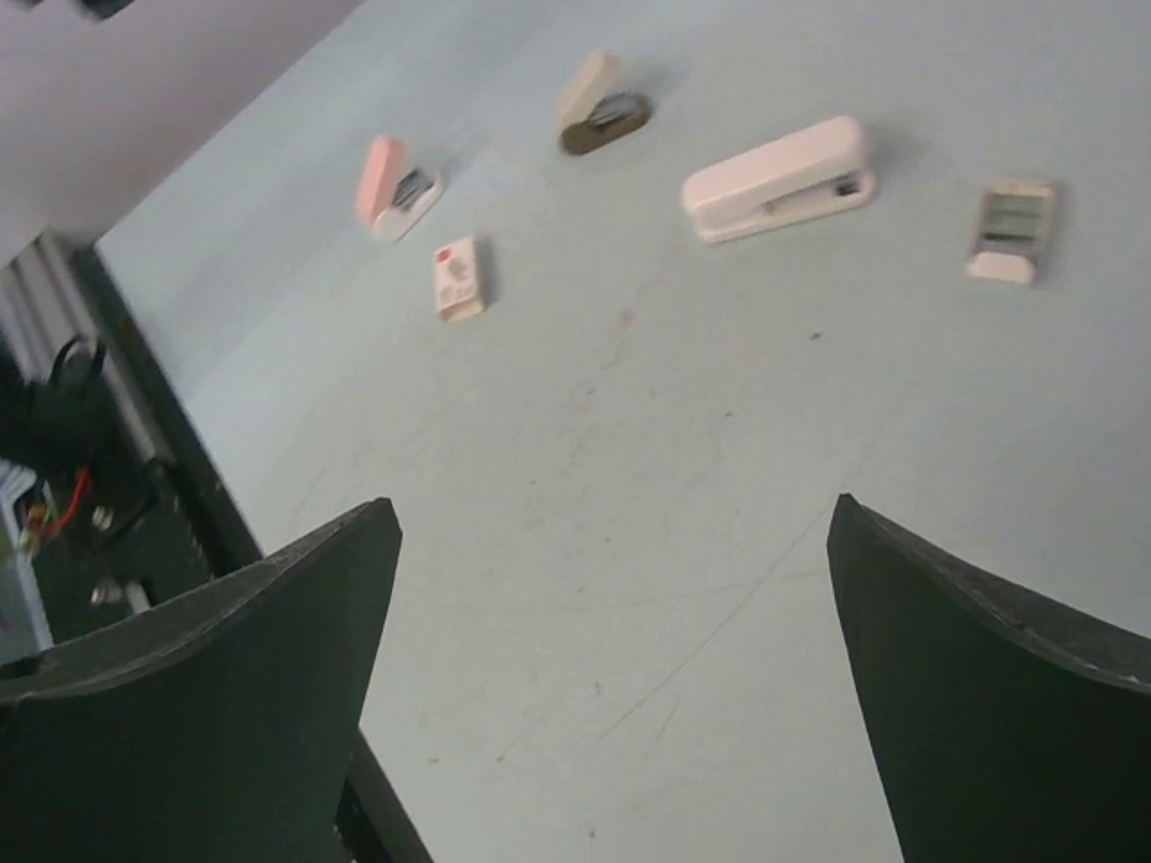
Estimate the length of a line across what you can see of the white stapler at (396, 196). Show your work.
Real size ≈ 5.5 cm
Edges: (365, 167), (419, 217)
Apparent size = √((419 − 365)² + (217 − 167)²) = 74 px
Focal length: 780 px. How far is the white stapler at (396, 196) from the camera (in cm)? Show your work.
Depth = focal length × real size ÷ apparent size = 780 × 5.5 ÷ 74 = 58.0 cm
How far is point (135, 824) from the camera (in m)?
0.068
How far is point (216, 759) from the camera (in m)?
0.082
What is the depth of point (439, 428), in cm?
48.6
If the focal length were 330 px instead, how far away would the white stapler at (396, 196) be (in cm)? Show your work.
Depth = focal length × real size ÷ apparent size = 330 × 5.5 ÷ 74 = 24.5 cm
